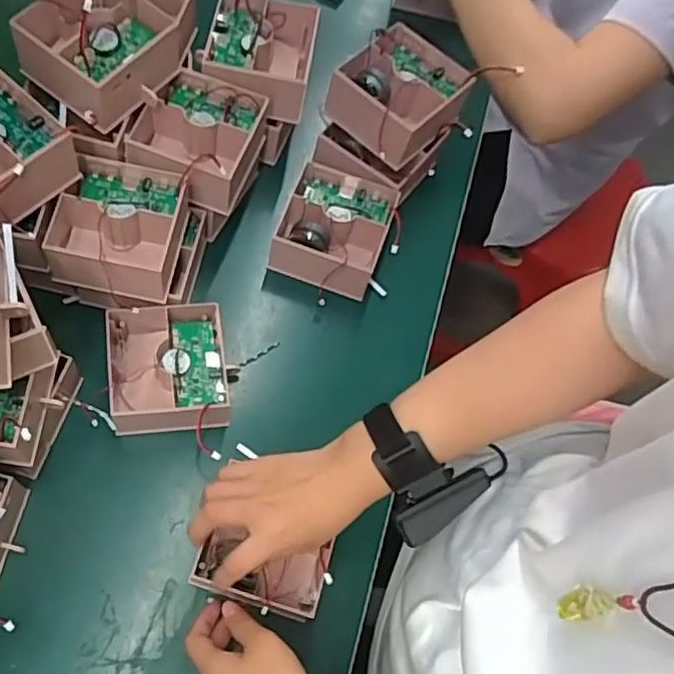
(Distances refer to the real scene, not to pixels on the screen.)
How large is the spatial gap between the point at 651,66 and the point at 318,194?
299 mm

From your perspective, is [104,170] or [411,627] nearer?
[411,627]

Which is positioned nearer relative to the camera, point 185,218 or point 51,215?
point 51,215

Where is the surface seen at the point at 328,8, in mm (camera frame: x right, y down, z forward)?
(-18, -380, 792)

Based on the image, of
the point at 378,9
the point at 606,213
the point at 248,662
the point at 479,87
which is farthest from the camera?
the point at 606,213

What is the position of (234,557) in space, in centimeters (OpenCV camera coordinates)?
(-7.1, 15.2, 40.4)

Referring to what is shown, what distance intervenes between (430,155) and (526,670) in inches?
19.75

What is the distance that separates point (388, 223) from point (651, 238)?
0.298m

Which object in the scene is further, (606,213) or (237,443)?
(606,213)

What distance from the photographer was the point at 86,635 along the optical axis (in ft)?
1.446

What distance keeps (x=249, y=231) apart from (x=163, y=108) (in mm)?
147

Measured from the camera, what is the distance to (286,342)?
0.600 metres

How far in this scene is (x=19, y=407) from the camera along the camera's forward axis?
0.431 metres

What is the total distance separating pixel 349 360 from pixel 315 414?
70 mm

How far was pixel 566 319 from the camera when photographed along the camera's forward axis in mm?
400

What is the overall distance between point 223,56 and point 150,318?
26.0cm

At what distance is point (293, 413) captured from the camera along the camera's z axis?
0.565 metres

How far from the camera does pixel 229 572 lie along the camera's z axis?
402mm

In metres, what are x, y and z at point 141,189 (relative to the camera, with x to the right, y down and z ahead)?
(-0.173, -0.127, 0.540)

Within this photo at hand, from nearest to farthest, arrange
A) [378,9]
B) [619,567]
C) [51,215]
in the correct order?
[619,567] < [51,215] < [378,9]

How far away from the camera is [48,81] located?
20.79 inches

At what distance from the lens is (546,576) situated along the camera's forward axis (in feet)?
1.057

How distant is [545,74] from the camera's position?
0.635 meters
